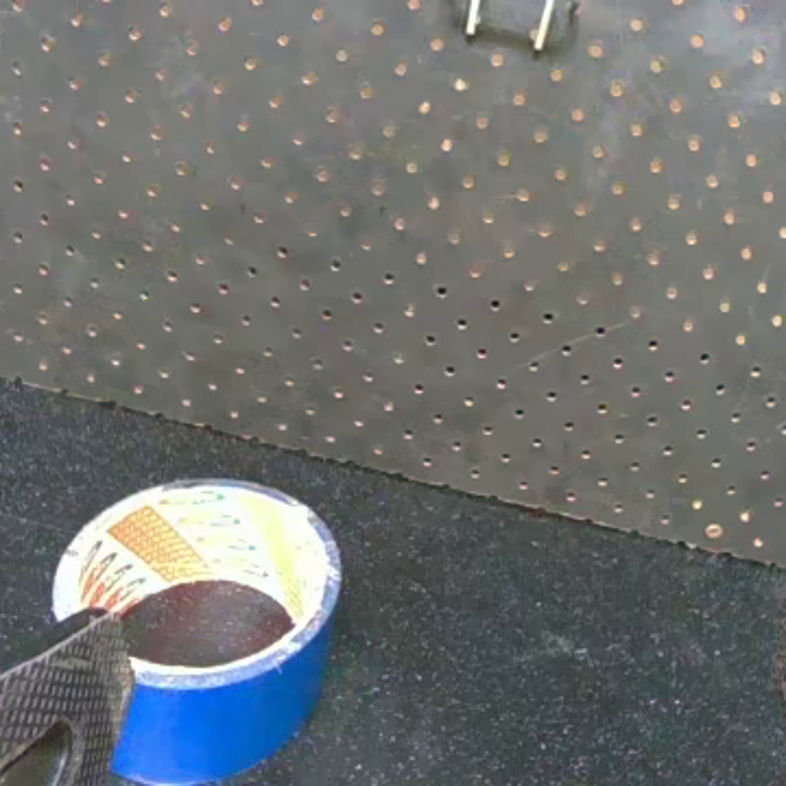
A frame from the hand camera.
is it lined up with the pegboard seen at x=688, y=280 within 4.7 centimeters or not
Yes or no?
no

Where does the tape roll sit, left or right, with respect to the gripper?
left

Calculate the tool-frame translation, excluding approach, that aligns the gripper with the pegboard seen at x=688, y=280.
right: 10.3 centimeters and down: 3.3 centimeters

